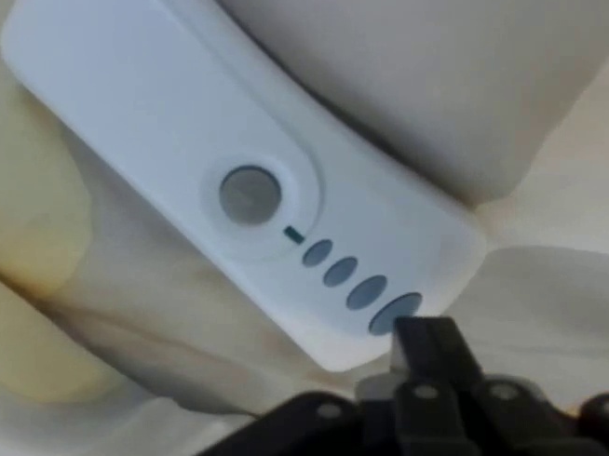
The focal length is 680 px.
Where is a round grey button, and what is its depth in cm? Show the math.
Location: (251, 195)
Edges: (220, 199), (280, 191)
Span in the image = √((280 - 220)² + (199 - 191)²) = 61 px
Real span ≈ 1.5 cm
Depth = focal length × real span / span in the image = 680 × 1.5 / 61 = 16.7 cm
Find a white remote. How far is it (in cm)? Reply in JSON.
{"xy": [171, 110], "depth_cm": 15.8}
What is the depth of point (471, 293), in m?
0.195
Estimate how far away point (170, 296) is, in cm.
20.1
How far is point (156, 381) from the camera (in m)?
0.218
